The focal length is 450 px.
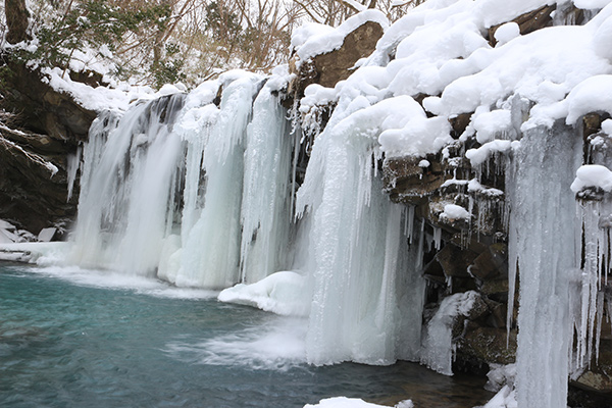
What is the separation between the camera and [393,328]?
5.02 metres

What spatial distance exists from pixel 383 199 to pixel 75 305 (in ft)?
16.6

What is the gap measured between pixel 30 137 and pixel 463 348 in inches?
437

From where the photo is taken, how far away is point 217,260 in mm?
9234

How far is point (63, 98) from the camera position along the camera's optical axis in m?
11.6

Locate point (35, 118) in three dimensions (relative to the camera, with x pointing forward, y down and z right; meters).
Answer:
(12.23, -2.34, -7.44)

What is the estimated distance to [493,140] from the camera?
3.44 metres

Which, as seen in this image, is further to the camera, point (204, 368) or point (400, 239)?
point (400, 239)

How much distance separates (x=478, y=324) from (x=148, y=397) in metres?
3.33

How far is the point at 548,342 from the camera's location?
296 centimetres

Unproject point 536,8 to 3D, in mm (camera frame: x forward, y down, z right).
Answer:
(3973, -1743, 2053)

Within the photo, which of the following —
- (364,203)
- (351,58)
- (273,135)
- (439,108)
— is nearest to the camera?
(439,108)

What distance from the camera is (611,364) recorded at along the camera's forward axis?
3.52 meters

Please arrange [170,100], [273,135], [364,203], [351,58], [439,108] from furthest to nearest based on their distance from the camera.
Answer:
[170,100] → [273,135] → [351,58] → [364,203] → [439,108]

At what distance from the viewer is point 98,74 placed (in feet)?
41.1

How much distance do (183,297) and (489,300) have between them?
17.4 feet

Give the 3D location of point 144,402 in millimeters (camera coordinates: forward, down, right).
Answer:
(3609, 1609, -1311)

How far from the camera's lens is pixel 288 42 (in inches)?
696

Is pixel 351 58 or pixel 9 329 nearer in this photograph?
pixel 9 329

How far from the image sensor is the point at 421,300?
5312mm

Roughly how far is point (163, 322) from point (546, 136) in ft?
17.0

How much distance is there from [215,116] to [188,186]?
5.24 feet

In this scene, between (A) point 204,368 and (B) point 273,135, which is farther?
(B) point 273,135
